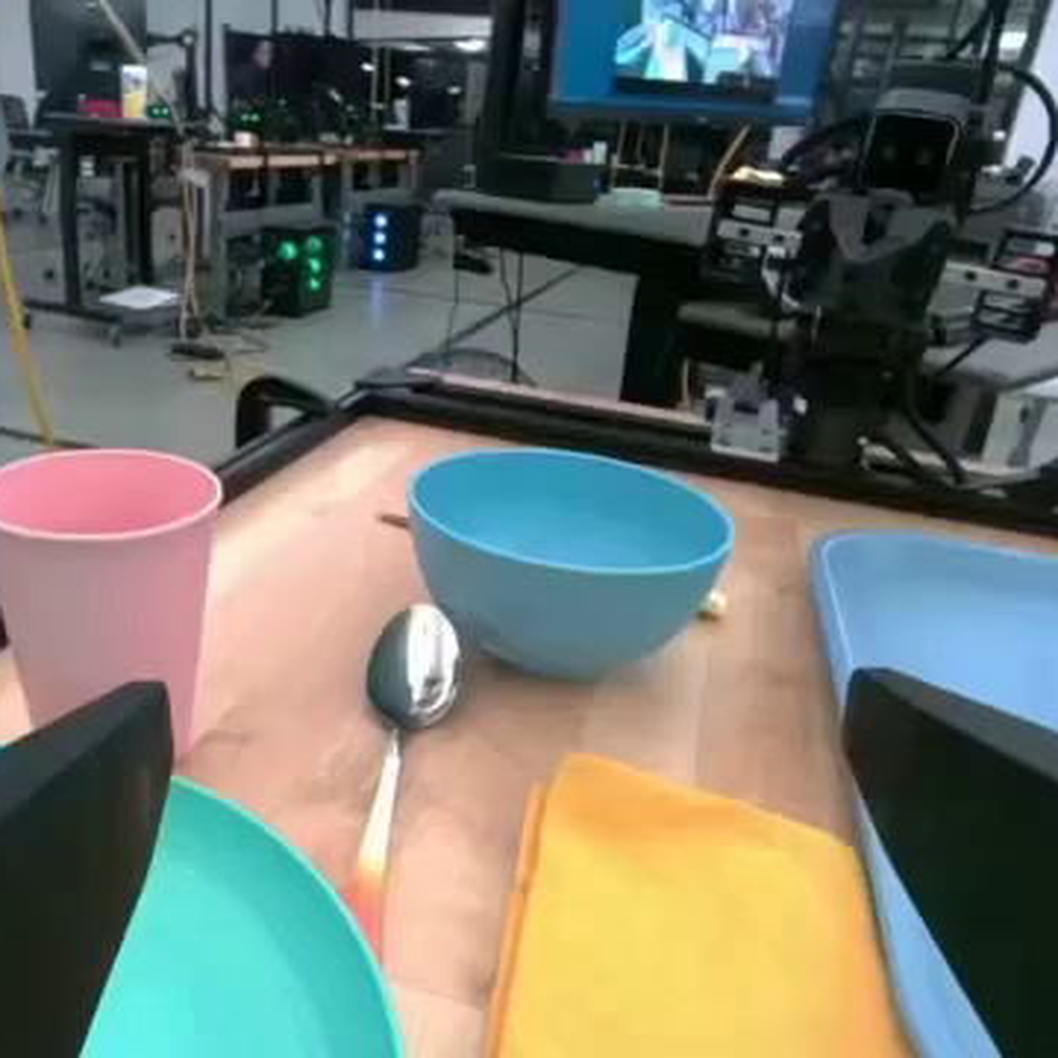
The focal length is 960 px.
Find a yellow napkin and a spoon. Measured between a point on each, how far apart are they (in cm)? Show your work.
Yellow napkin: at (689, 927), depth ≈ 29.3 cm
Spoon: at (415, 650), depth ≈ 41.2 cm
Offset in the image plane ≈ 11.0 cm
Depth offset = 41.2 − 29.3 = 11.9 cm
Total distance = √(offset in the image plane² + depth offset²) = √(11.0² + 11.9²) = 16.2 cm
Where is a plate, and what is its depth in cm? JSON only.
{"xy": [245, 974], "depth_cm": 26.1}
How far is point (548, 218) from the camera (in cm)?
122.9
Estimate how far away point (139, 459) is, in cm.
35.9
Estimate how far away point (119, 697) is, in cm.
10.1
